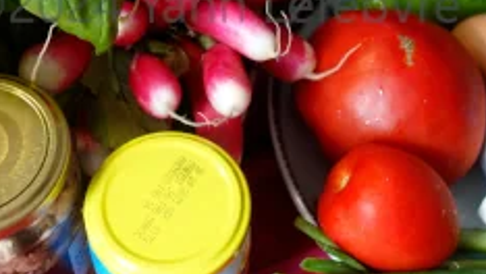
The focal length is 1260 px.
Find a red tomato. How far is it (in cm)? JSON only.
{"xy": [395, 92], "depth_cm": 57.6}
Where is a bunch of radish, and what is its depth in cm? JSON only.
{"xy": [192, 11], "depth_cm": 57.1}
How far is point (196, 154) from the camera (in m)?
0.513
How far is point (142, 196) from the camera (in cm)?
50.1
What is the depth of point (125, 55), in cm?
56.8
